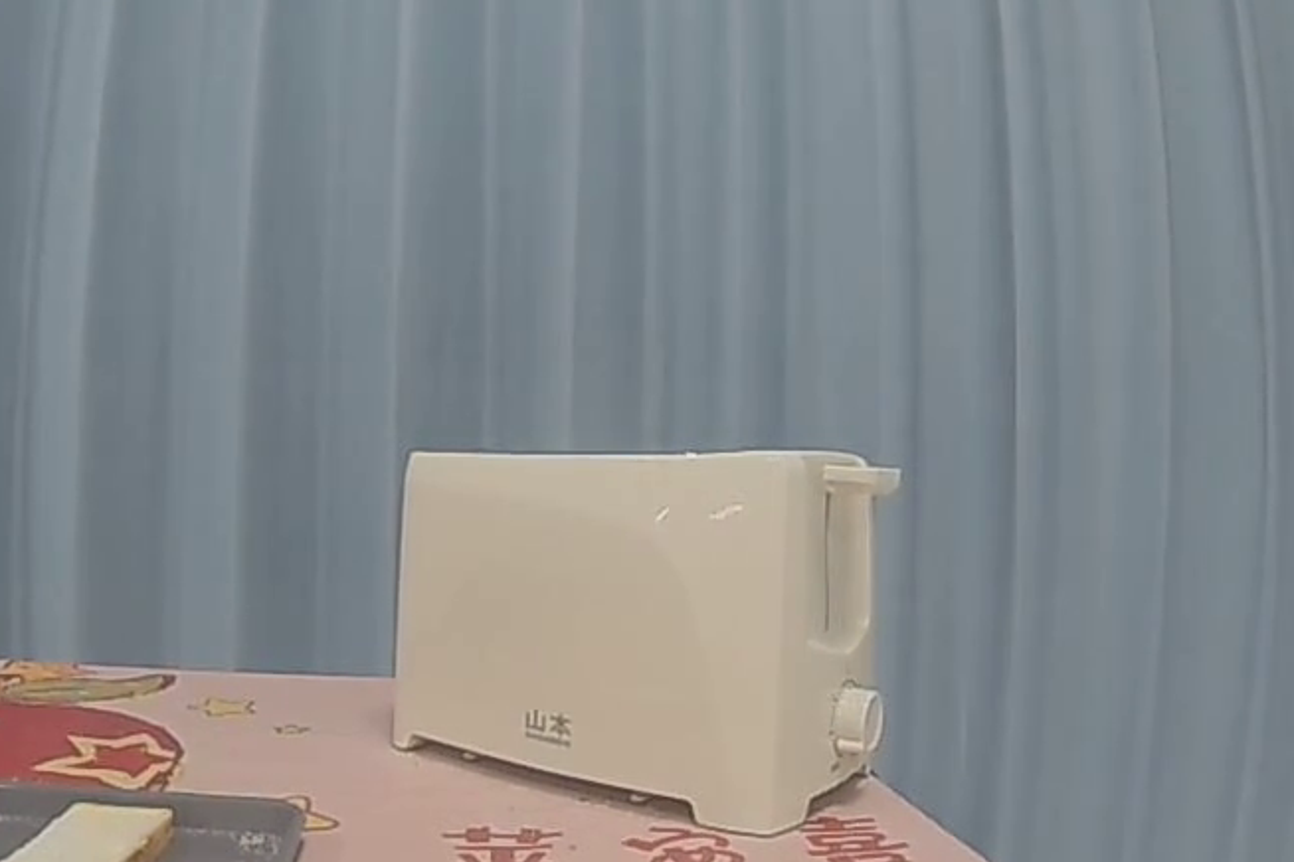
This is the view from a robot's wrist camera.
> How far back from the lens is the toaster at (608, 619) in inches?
About 17.9in
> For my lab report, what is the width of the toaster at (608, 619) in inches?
About 5.9in
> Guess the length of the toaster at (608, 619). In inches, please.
About 9.4in
